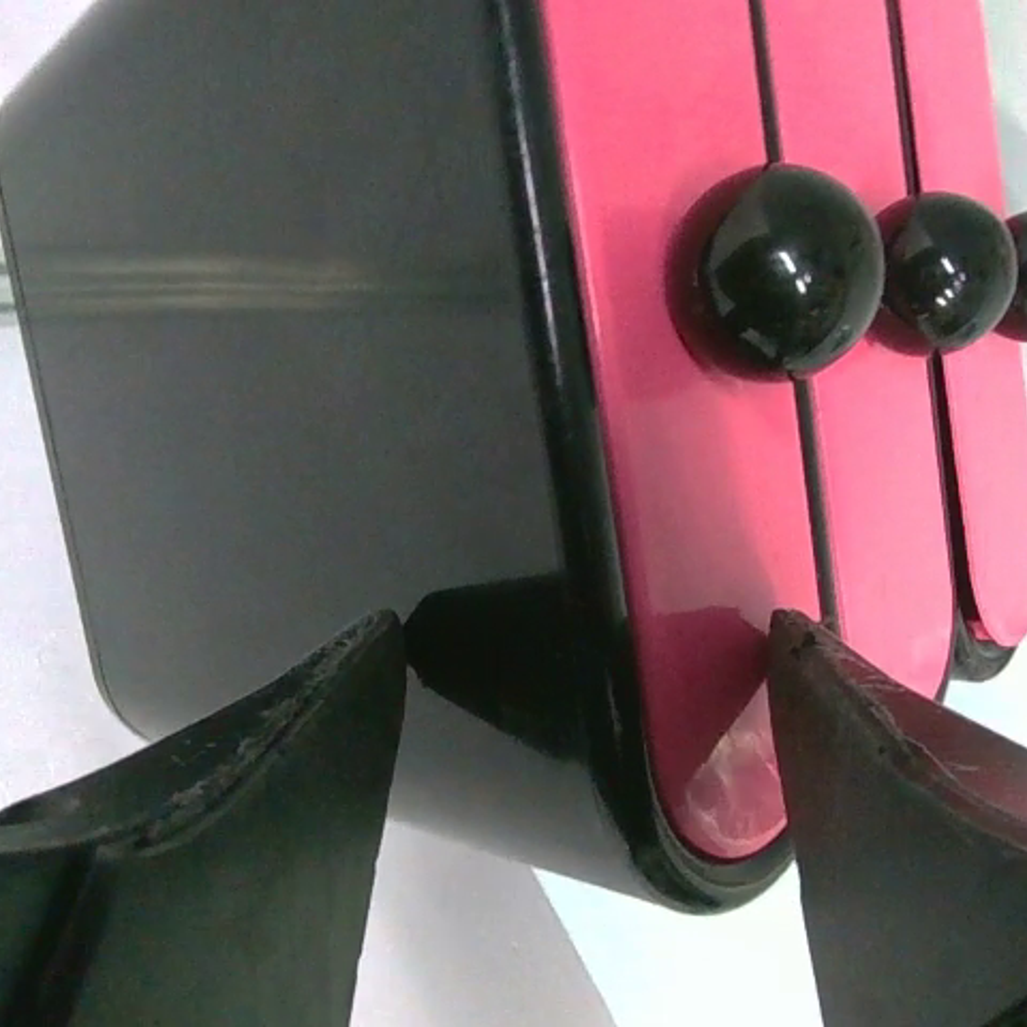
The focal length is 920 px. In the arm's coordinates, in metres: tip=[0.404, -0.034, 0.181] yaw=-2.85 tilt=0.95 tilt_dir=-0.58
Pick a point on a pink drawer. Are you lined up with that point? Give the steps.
Pink drawer: pixel (690, 428)
Spot straight below the gripper: (585, 627)
Offset right in the picture: about 0.019 m
Offset up in the picture: about 0.033 m
Picture right, in the arm's axes = (cos(yaw), sin(yaw)) = (cos(-2.85), sin(-2.85)) = (-0.958, -0.287)
Picture up, in the arm's axes = (-sin(yaw), cos(yaw)) = (0.287, -0.958)
Move = offset right * picture right + offset up * picture up = 0.019 * (-0.958, -0.287) + 0.033 * (0.287, -0.958) = (-0.009, -0.037) m
Goal = tip + move = (0.404, -0.034) + (-0.009, -0.037) = (0.395, -0.071) m
Distance to move = sqrt((-0.009)^2 + (-0.037)^2) = 0.038 m
Lined up (within 0.02 m)? 0.038 >= 0.02, so no
